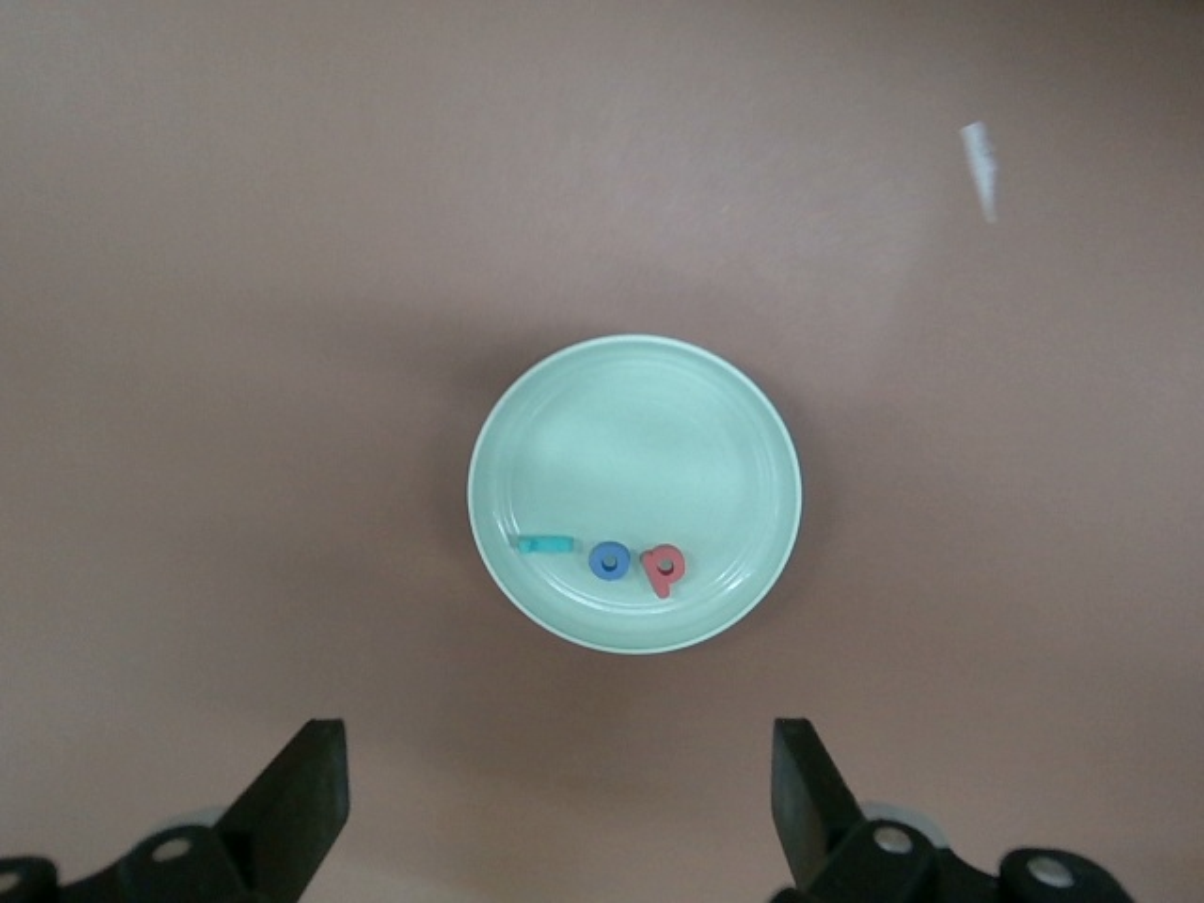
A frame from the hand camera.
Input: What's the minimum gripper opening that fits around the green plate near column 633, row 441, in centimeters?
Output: Around 19.7 cm
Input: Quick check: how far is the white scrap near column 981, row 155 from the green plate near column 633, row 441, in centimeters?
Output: Around 25.2 cm
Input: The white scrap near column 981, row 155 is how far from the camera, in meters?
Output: Around 0.401 m
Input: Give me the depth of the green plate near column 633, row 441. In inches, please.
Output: Around 17.6 in
